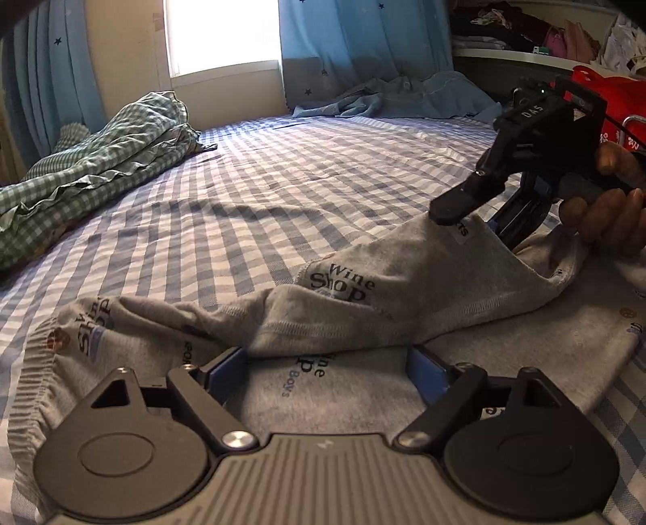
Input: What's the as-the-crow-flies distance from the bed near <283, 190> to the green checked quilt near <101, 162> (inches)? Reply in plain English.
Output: The bed near <283, 190> and the green checked quilt near <101, 162> sit about 15.5 in from each other.
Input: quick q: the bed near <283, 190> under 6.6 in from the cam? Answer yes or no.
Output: No
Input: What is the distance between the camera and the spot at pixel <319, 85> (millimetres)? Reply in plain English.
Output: In this image, the depth of the spot at pixel <319, 85> is roughly 1209 mm.
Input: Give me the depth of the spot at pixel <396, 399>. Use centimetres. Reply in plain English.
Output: From the lens, the spot at pixel <396, 399> is about 12.6 cm away.
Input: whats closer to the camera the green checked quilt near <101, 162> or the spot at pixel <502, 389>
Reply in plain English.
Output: Comparing the green checked quilt near <101, 162> with the spot at pixel <502, 389>, the nearer to the camera is the spot at pixel <502, 389>.
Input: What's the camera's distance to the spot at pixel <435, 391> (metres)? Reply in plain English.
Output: The estimated depth of the spot at pixel <435, 391> from the camera is 0.103 m.
